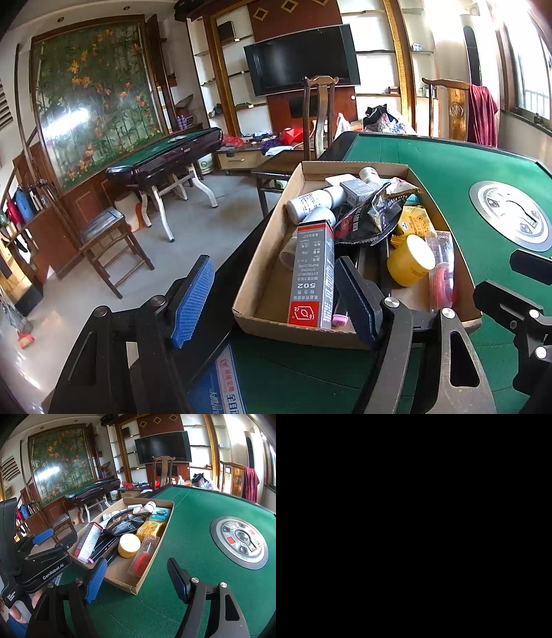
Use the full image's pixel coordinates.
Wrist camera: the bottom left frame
Which one is deeper in the image, the black snack bag at pixel [126, 524] or the round yellow tin at pixel [129, 545]? the black snack bag
How much distance separates the camera from the red candle pack at pixel [145, 557] (inches)? 7.5 inches
Find the distance between the spot at pixel [175, 517] and the camera. Report lengths in inches. 13.0 inches
Estimate the distance from the camera to the yellow packet at pixel [150, 528]. Report lengths in inches. 9.6 inches
What's the difference between how far the spot at pixel [132, 484] is and how far the green table at pixel [189, 538] is from the camera (inches)? 95.7 inches
From where this photo was taken, how far away is the spot at pixel [112, 603] (inches)? 5.7 inches
From where this photo was taken, how far away is the spot at pixel [94, 454] (inches)? 99.5 inches
